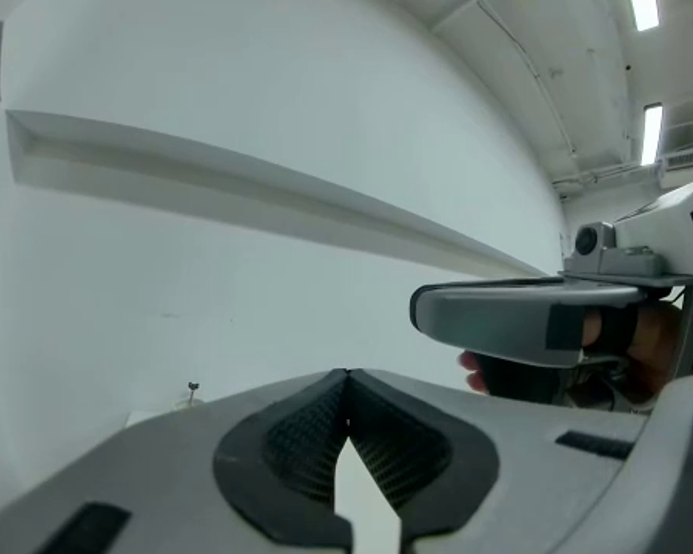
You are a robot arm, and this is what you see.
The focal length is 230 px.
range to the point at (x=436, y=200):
98 cm
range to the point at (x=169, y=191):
56 cm
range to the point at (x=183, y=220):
59 cm
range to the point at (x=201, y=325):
62 cm
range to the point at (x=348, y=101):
73 cm
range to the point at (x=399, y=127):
87 cm
